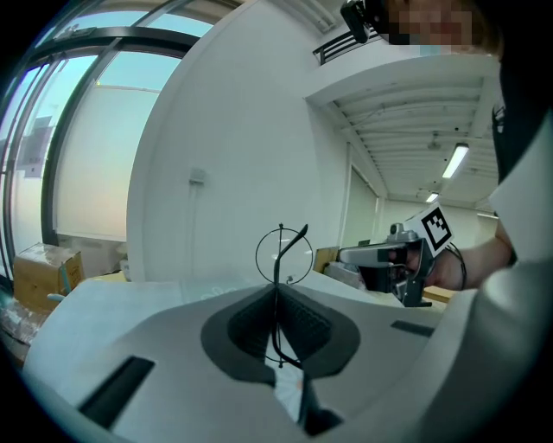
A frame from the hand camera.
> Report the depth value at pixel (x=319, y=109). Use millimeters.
Somewhere near 1292mm.
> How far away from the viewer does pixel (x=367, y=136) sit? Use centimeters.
Somewhere near 173.3cm.
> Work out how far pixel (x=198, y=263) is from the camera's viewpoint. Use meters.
I'd estimate 0.743m.
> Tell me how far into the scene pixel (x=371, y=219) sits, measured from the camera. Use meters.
It's roughly 3.904m from the lens.
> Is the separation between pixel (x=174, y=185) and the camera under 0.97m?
Yes.
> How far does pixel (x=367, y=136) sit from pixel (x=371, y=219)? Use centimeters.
I get 309.5cm.
